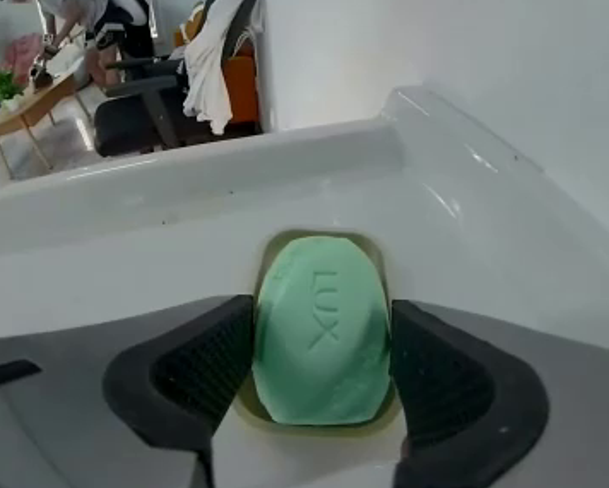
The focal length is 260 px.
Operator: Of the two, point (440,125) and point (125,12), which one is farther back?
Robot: point (125,12)
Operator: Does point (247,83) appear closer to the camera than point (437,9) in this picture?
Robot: nope
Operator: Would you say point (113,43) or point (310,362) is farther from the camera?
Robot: point (113,43)
